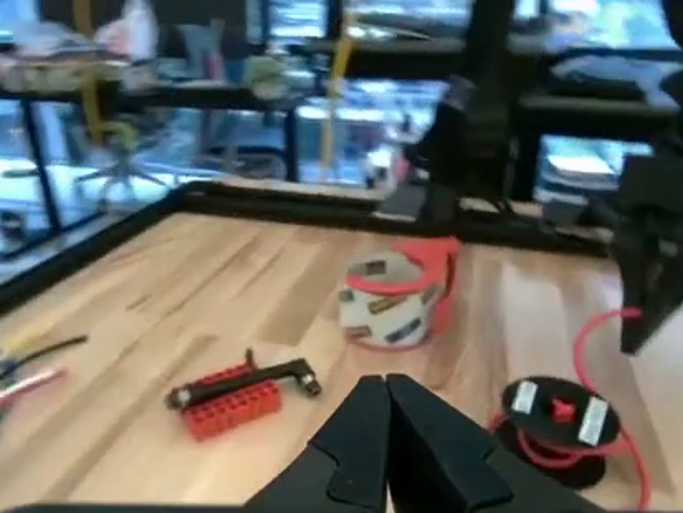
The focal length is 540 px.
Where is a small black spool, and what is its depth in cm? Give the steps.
Position in the image: (554, 432)
Edges: (503, 392), (592, 448)
Apparent size = √((592 − 503)² + (448 − 392)²) = 105 px
Physical size ≈ 6.0 cm
Depth = focal length × physical size / apparent size = 540 × 6.0 / 105 = 30.9 cm
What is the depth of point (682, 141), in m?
0.367
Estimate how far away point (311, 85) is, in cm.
210.0
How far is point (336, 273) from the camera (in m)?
0.574
